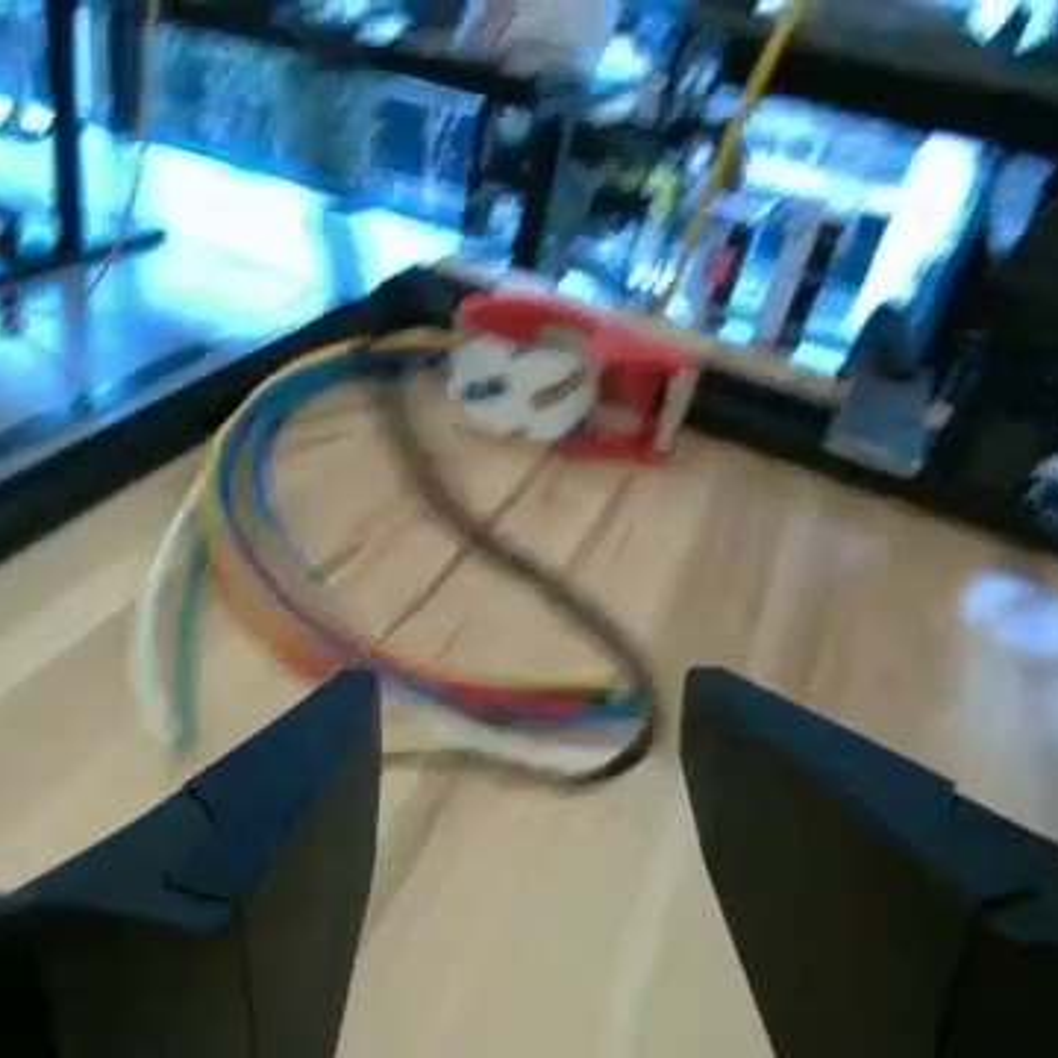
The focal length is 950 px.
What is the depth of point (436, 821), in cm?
29.9
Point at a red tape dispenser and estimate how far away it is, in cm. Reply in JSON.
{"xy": [571, 380], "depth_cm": 50.1}
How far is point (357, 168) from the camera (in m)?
3.448
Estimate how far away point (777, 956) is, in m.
0.080
